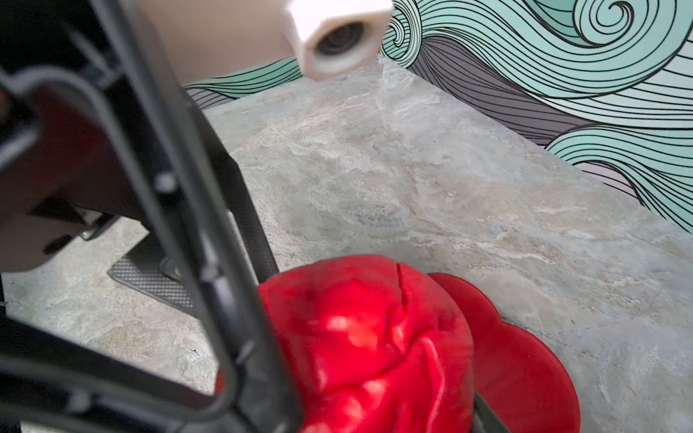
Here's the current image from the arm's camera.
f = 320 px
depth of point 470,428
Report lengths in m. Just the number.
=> 0.074
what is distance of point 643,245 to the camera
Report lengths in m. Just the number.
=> 0.415
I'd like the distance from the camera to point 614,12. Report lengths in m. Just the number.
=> 0.433
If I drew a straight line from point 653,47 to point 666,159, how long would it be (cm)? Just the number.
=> 14.4
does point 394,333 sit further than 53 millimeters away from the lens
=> yes
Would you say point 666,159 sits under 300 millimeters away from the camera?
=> no
